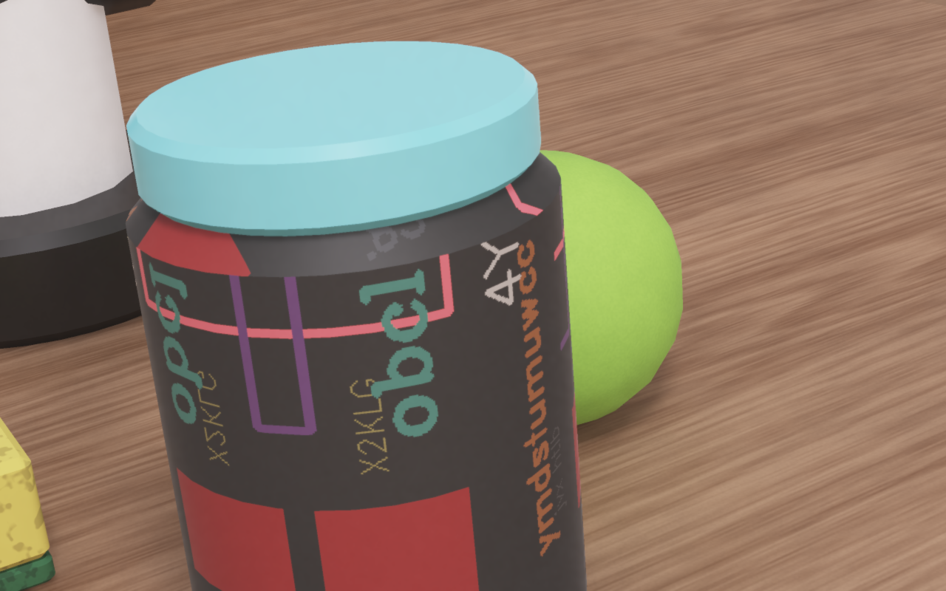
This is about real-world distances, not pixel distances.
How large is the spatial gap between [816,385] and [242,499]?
7.41 inches

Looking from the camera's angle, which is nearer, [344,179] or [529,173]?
[344,179]

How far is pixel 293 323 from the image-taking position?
0.813ft

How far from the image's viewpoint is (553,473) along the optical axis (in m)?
0.281

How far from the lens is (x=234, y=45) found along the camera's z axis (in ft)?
2.724

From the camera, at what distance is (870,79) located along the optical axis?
66.5 centimetres

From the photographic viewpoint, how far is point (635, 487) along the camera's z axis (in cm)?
36.0

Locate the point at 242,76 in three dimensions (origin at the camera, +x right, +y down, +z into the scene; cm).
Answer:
(-4.3, -4.1, 28.7)

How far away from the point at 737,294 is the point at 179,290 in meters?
0.243

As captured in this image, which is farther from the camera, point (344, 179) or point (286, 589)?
point (286, 589)

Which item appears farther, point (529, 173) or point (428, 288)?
point (529, 173)

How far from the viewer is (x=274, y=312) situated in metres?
0.248

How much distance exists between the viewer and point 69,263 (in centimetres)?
46.0

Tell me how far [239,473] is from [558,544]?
0.063 metres

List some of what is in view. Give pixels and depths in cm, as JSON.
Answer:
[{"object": "jar", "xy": [361, 321], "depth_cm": 24.7}]

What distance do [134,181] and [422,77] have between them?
24.5 centimetres

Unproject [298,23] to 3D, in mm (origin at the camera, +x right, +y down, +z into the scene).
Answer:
(-99, -156, 869)

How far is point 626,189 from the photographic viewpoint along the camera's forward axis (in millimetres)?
371
